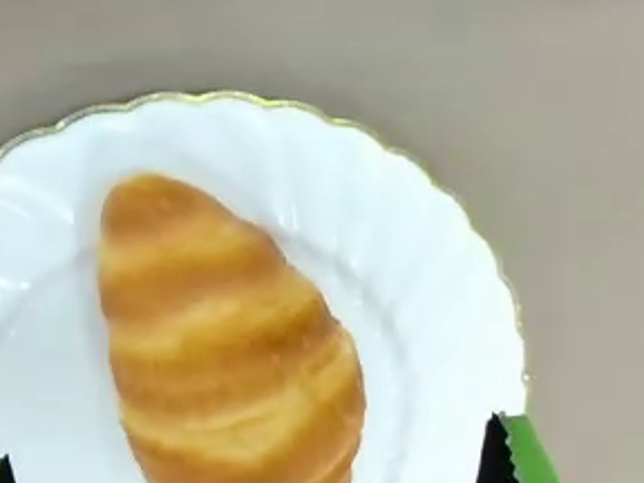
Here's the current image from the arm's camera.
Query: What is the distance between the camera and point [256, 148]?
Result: Estimated at 22.4 centimeters.
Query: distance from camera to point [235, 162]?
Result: 22.4 centimeters.
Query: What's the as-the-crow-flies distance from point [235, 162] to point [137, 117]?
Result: It's about 3.0 centimeters.
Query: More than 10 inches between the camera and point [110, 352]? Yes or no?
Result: No.
